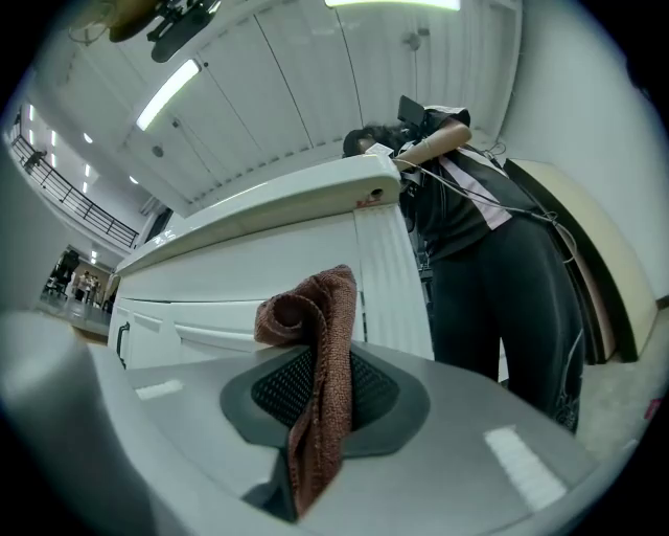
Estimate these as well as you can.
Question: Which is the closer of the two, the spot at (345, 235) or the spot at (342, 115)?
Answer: The spot at (345, 235) sits closer.

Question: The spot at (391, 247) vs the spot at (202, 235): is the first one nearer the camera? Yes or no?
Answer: Yes.

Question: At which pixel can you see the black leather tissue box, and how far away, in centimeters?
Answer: No black leather tissue box in view, so I can't say.

